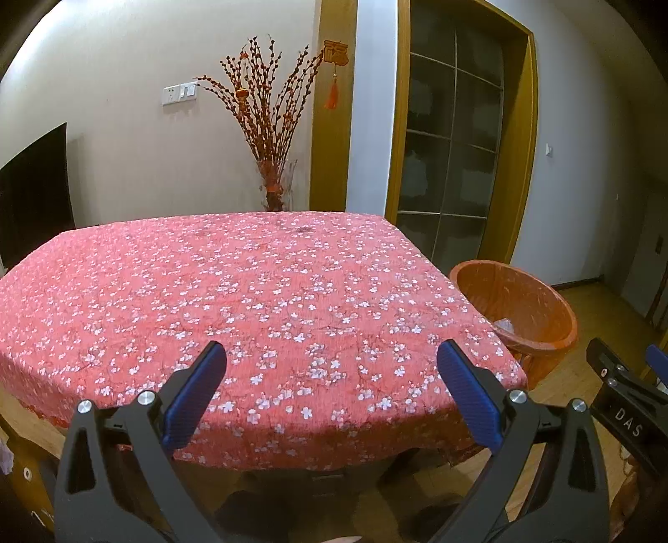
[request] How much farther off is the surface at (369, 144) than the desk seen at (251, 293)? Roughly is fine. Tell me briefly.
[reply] 70 centimeters, approximately.
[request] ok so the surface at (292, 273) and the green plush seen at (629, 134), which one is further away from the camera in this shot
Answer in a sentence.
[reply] This image doesn't seem to have a green plush in it.
